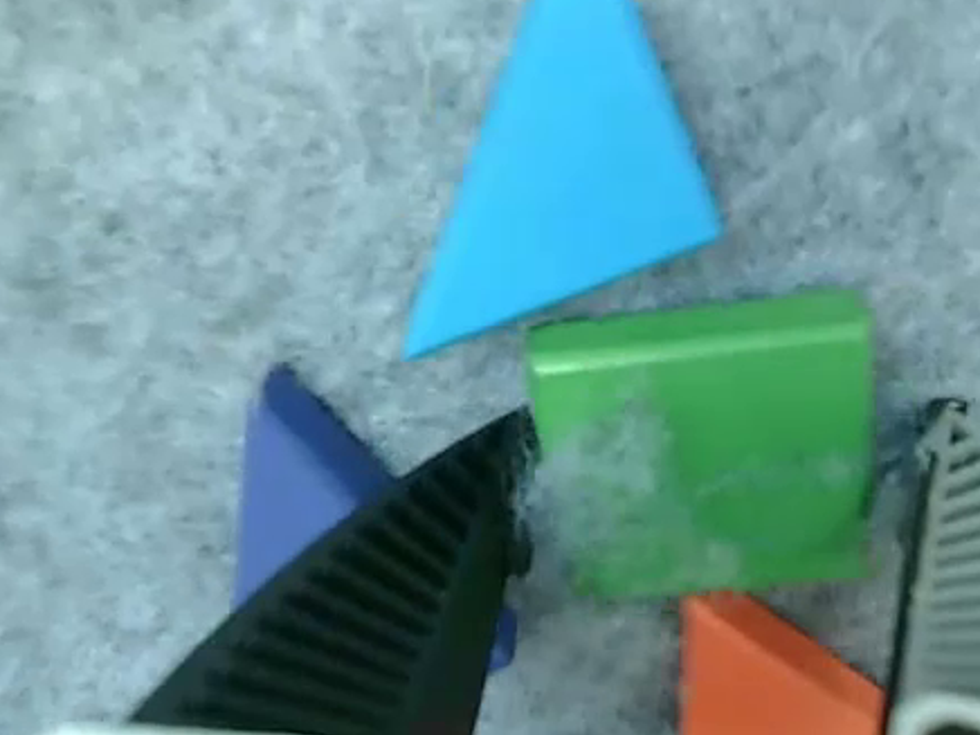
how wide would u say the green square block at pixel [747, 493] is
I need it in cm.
~3.3 cm
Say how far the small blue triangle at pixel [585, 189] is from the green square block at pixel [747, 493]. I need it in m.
~0.036 m
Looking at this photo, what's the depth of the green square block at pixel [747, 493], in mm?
~103 mm
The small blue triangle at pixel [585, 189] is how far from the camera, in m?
~0.091 m
